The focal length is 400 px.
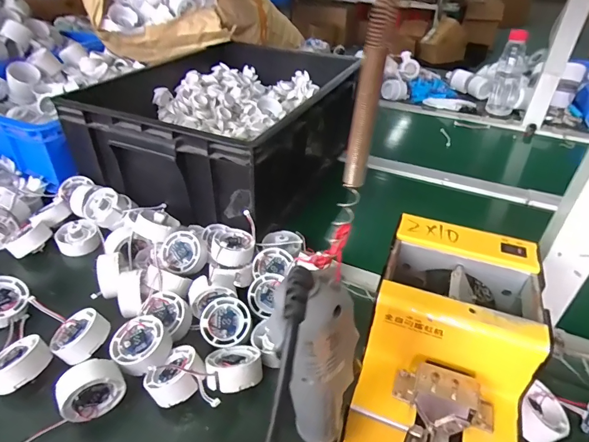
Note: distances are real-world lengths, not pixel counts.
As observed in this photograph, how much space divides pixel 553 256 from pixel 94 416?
1.524 ft

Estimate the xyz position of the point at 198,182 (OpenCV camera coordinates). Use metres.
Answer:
(-0.135, -0.053, 0.554)

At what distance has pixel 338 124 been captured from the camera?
2.611 ft

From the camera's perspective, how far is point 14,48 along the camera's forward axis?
3.039 feet

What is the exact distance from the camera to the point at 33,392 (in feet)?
1.30

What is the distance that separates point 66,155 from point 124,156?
0.430 feet

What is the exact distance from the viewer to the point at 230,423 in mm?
376

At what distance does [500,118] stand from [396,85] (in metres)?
0.28

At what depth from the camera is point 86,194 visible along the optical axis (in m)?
0.60

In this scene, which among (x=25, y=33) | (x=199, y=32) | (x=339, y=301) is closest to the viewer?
(x=339, y=301)

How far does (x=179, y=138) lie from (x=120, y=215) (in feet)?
0.51

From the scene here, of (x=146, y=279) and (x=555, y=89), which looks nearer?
(x=146, y=279)

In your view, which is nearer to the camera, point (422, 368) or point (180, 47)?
point (422, 368)

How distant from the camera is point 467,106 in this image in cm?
102.4

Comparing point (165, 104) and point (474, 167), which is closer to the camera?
point (165, 104)

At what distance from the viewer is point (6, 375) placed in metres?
0.37

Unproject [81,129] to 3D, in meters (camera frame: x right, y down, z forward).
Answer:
(-0.321, -0.138, 0.598)

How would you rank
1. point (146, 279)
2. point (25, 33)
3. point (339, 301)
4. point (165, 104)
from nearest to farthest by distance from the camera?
point (339, 301)
point (146, 279)
point (165, 104)
point (25, 33)

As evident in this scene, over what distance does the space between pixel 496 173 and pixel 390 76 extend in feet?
1.32

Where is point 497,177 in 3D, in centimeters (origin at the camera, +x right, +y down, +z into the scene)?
(57.2, -12.3, 111.3)

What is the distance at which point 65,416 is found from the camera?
13.95 inches

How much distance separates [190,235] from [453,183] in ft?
1.67

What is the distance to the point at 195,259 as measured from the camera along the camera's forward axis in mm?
500
